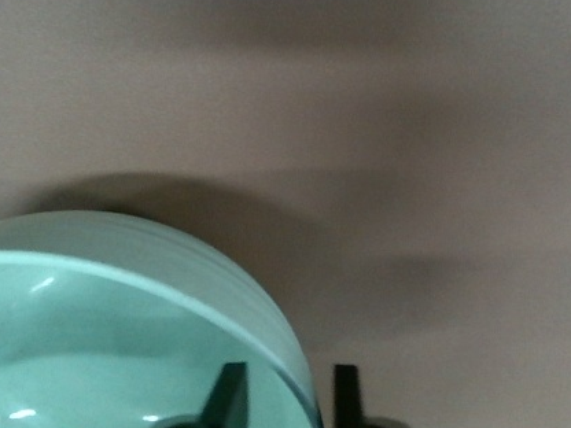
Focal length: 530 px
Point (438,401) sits 20.2 centimetres from the camera.
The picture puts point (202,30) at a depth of 14.0 centimetres.
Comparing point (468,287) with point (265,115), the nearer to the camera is point (265,115).
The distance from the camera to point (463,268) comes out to 17.1 centimetres.
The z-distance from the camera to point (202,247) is 13.9 centimetres.
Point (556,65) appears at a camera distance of 13.7 centimetres.
